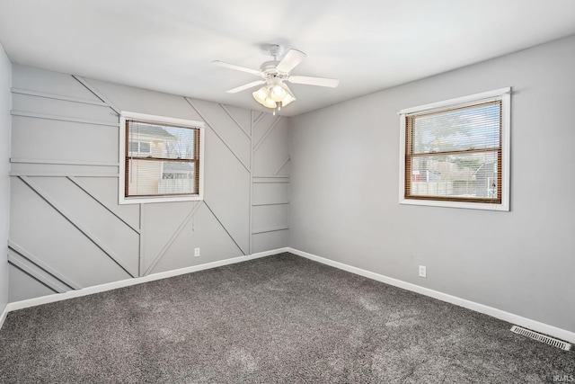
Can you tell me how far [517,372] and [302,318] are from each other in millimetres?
1663

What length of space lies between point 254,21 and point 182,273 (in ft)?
10.9

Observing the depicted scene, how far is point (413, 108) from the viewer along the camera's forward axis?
346 cm

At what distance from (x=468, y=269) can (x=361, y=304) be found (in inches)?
45.8

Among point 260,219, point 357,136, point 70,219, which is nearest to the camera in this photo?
point 70,219

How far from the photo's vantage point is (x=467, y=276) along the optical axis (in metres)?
3.06

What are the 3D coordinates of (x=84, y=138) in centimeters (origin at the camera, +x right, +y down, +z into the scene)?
(-233, -62, 336)

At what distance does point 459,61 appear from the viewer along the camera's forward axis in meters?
2.91

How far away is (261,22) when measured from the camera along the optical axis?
2.22 meters

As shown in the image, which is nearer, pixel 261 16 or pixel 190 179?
pixel 261 16

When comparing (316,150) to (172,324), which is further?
(316,150)

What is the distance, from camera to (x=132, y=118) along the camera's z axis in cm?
369

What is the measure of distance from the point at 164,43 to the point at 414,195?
3.09 metres

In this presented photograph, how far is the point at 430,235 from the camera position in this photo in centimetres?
338

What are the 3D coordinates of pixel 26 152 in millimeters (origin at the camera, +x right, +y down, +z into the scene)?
(-2702, -409, 3045)

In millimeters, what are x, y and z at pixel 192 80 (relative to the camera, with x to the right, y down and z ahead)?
(-1116, -1311, 3463)

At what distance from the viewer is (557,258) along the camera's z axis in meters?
2.51

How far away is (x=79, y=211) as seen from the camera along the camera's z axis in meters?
3.35

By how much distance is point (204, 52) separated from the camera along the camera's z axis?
2746 mm

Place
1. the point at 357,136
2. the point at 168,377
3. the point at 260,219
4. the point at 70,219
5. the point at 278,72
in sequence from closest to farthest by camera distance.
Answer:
1. the point at 168,377
2. the point at 278,72
3. the point at 70,219
4. the point at 357,136
5. the point at 260,219

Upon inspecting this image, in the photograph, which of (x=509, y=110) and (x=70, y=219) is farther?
(x=70, y=219)

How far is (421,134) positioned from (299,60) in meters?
1.97

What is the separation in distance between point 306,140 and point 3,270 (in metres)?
4.06
